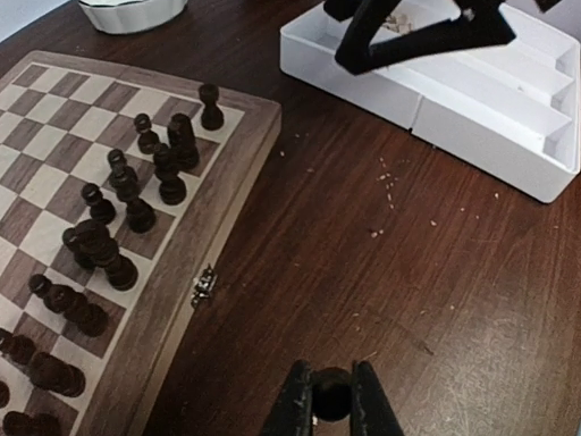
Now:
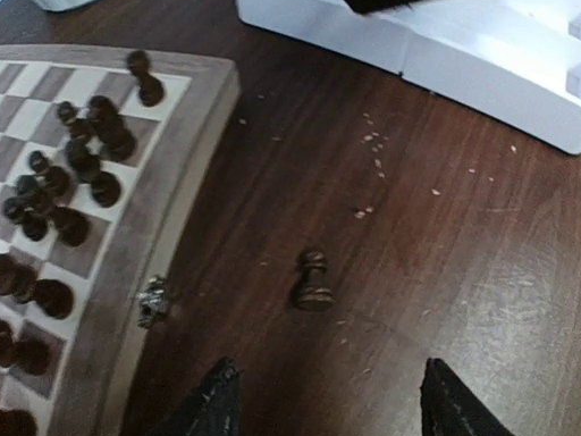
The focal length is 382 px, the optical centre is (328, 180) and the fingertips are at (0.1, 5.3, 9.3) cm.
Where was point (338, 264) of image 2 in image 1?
[356, 270]
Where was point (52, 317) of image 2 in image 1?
[115, 288]
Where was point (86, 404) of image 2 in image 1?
[139, 364]
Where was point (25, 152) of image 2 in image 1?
[90, 151]
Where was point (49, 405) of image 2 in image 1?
[101, 363]
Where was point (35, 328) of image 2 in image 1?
[96, 297]
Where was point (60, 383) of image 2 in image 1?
[116, 344]
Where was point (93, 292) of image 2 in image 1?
[156, 271]
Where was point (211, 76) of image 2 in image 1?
[262, 113]
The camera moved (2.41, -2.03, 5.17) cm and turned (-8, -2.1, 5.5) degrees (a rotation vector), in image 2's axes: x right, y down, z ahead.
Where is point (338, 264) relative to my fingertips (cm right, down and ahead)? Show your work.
In image 1: (356, 270)
Lens distortion: small
Corrected for the turn = (356, 270) rotated by (8, 2.1, -5.5) degrees = (375, 212)
Disparity in y = 212 - 264 = -52 px
Pixels from centre = 212 - 180 = 32 px
Depth = (focal length * move down - pixels from centre * move ahead) / disparity = (382 * (-2.03) - 32 * 5.17) / (-52) = (-775.46 - 165.44) / (-52) = -940.9 / (-52) = 18.1 cm
Right of the camera = (x - centre x) * depth / focal length = (338 - 328) * 18.1 / 382 = 0.5 cm
Down from the camera = (y - centre y) * depth / focal length = (264 - 180) * 18.1 / 382 = 4.0 cm
From the fingertips = (right, down, depth) - fingertips = (0.5, 4.0, 18.1) - (0.1, 5.3, 9.3) = (0.4, -1.3, 8.8) cm
Between the fingers? no
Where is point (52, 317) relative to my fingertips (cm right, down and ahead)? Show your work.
In image 1: (115, 288)
Lens distortion: too large to triangulate
Estimated depth: about 13.5 cm
Right of the camera: about -12.5 cm
Down from the camera: about 6.2 cm
From the fingertips = (right, down, depth) - fingertips = (-12.5, 6.2, 13.5) - (0.1, 5.3, 9.3) = (-12.6, 0.9, 4.2) cm
Between the fingers? no
